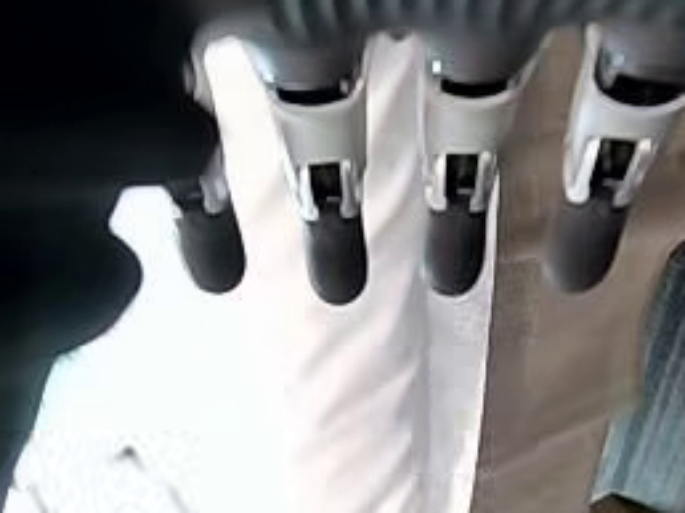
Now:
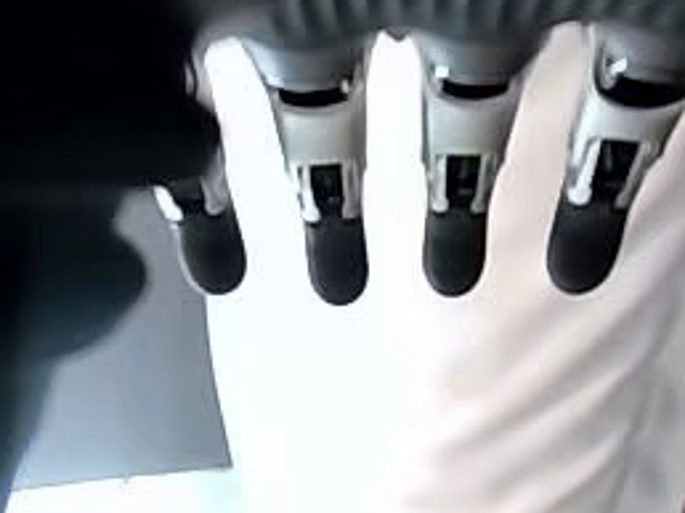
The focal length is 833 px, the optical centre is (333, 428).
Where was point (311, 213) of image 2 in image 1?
on the gripper
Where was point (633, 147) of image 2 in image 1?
on the gripper
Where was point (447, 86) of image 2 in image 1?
on the gripper
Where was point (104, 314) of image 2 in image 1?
on the gripper
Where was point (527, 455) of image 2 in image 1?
hidden
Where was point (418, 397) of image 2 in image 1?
hidden
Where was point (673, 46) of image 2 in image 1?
on the gripper
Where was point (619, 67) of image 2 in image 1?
on the gripper
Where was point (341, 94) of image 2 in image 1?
on the gripper
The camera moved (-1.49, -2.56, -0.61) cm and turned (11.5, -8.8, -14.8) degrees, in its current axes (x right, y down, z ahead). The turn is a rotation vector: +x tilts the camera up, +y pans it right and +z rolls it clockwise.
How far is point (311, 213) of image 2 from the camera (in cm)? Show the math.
Match in image 1: it moves with the camera, so can't triangulate
Depth ≈ 14.2 cm
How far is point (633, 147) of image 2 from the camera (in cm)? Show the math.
Match in image 1: it moves with the camera, so can't triangulate
Depth ≈ 12.2 cm
